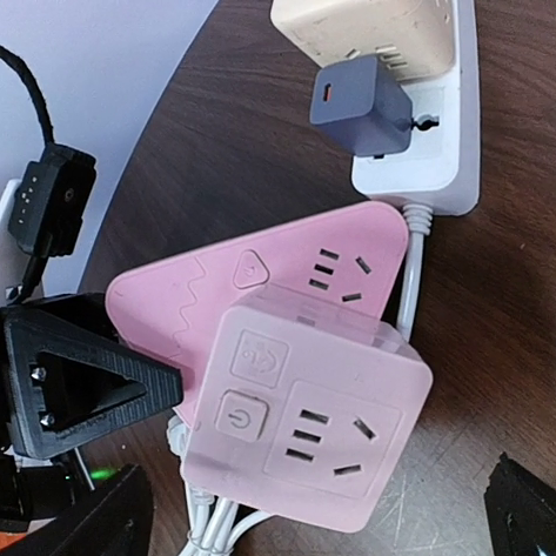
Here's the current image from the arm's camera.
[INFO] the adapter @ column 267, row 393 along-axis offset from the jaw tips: 1.8cm
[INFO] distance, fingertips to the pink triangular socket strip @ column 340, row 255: 8.8cm
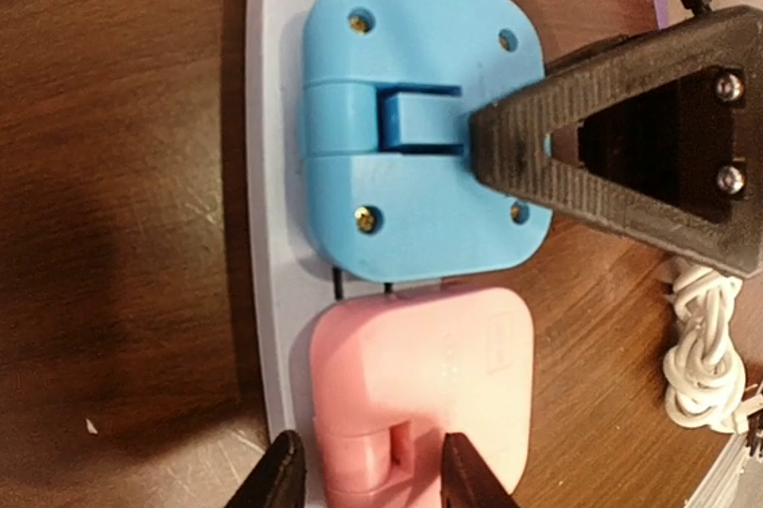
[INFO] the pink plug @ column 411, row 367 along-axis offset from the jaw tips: 0.7cm
